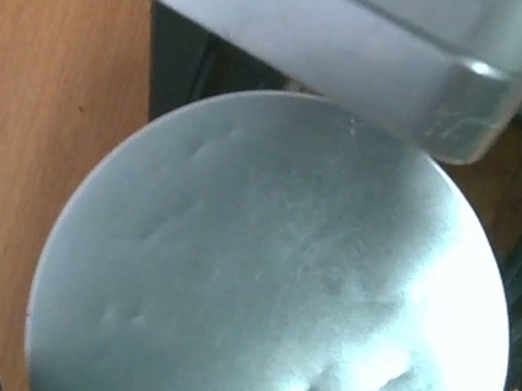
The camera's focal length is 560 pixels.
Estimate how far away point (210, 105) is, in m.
0.104
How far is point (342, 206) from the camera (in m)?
0.098
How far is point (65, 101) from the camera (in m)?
0.181
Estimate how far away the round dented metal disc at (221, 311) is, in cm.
9.5
